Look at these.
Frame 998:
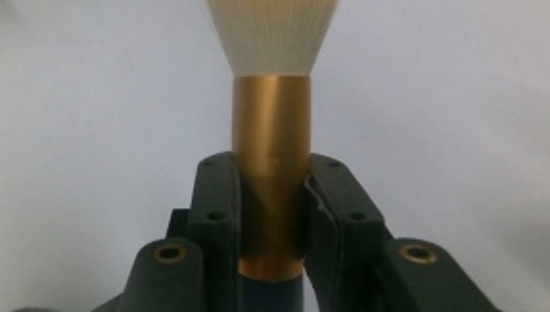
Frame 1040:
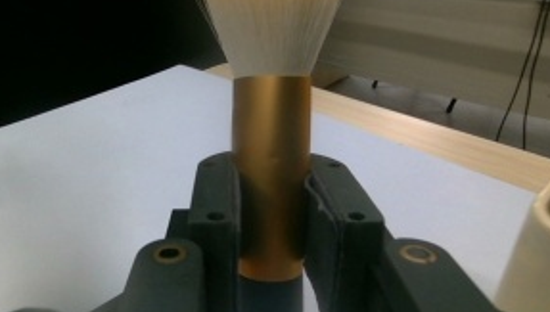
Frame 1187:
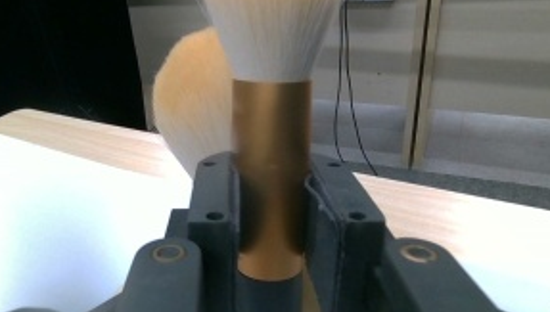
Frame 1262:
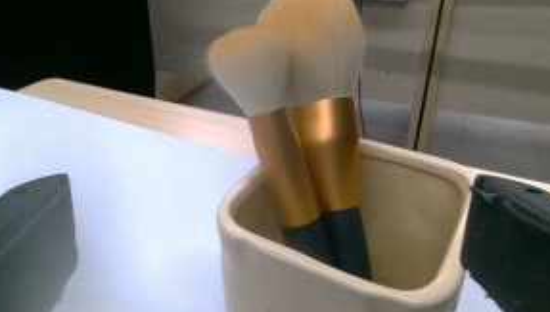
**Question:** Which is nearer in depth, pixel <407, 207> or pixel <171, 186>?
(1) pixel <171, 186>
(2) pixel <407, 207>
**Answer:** 2

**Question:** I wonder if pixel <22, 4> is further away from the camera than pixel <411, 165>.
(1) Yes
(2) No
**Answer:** 1

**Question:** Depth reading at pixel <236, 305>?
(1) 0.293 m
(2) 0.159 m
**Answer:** 2

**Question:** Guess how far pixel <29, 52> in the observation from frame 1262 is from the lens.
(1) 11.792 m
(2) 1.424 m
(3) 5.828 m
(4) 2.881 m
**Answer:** 2

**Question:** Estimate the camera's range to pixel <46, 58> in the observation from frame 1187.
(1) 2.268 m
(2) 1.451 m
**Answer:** 2

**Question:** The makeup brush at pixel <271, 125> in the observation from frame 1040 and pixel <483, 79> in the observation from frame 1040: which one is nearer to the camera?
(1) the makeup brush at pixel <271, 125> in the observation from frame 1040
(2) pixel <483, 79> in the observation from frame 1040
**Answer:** 1

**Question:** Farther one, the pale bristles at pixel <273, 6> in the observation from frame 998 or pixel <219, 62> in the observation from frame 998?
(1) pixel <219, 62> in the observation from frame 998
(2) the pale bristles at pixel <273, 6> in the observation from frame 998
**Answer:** 1

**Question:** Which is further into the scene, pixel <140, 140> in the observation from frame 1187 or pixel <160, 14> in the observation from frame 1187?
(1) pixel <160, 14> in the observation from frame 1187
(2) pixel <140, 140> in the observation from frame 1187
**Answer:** 1

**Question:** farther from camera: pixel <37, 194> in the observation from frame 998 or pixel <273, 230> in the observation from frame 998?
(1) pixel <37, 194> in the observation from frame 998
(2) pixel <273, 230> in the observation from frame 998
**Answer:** 1

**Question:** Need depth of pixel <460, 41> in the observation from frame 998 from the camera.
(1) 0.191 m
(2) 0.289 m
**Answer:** 2

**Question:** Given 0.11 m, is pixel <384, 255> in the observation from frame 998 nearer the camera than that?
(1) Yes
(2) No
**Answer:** 1

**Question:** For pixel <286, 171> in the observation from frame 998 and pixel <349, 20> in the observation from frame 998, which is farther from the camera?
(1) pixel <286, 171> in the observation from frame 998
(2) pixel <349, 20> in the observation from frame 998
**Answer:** 2

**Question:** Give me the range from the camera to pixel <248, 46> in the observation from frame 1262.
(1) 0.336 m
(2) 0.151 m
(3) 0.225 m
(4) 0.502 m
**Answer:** 2

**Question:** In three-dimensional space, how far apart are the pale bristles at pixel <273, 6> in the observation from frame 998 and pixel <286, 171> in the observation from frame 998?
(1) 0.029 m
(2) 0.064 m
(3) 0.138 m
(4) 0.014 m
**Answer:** 1

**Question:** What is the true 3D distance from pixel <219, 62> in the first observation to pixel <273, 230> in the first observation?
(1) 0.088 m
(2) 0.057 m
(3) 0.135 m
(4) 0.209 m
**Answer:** 4

